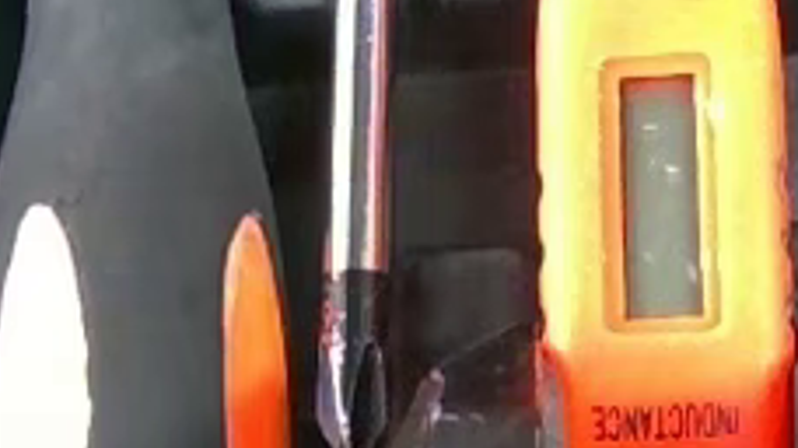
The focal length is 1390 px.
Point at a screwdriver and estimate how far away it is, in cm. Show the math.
Pixel: (131, 425)
Edges: (5, 140), (257, 140)
Size in the image = 257 − 5 = 252 px
Actual size ≈ 1.9 cm
Depth = focal length × actual size ÷ size in the image = 1390 × 1.9 ÷ 252 = 10.5 cm
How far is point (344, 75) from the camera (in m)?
0.111
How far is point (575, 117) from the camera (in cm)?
9.4
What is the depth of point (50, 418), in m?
0.100
